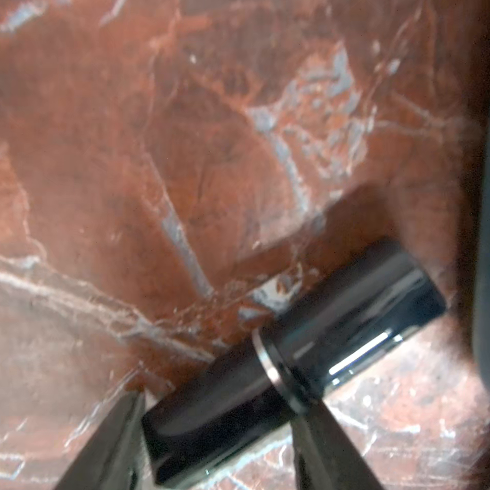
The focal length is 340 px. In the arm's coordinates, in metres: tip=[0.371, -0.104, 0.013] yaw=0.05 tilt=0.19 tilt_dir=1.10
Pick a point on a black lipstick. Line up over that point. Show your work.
Black lipstick: at (378, 297)
Spot straight below the gripper: (219, 408)
Offset right in the picture ~ 0.036 m
Offset up in the picture ~ 0.035 m
Picture right, in the arm's axes = (cos(yaw), sin(yaw)) = (cos(0.05), sin(0.05)) = (0.999, 0.050)
Picture up, in the arm's axes = (-sin(yaw), cos(yaw)) = (-0.050, 0.999)
Move = offset right * picture right + offset up * picture up = 0.036 * (0.999, 0.050) + 0.035 * (-0.050, 0.999) = (0.034, 0.037) m
New position = tip + move = (0.371, -0.104) + (0.034, 0.037) = (0.405, -0.067) m
Distance to move = sqrt(0.034**2 + 0.037**2) = 0.050 m
Lined up already (within 0.02 m)? 0.050 >= 0.02, so no
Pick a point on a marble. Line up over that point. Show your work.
Marble: at (76, 128)
Spot straight below the gripper: (219, 408)
Offset right in the picture ~ -0.030 m
Offset up in the picture ~ 0.071 m
Picture right, in the arm's axes = (cos(yaw), sin(yaw)) = (cos(0.05), sin(0.05)) = (0.999, 0.050)
Picture up, in the arm's axes = (-sin(yaw), cos(yaw)) = (-0.050, 0.999)
Move = offset right * picture right + offset up * picture up = -0.030 * (0.999, 0.050) + 0.071 * (-0.050, 0.999) = (-0.034, 0.069) m
New position = tip + move = (0.371, -0.104) + (-0.034, 0.069) = (0.337, -0.035) m
Distance to move = sqrt((-0.034)**2 + 0.069**2) = 0.077 m
Lined up already (within 0.02 m)? 0.077 >= 0.02, so no
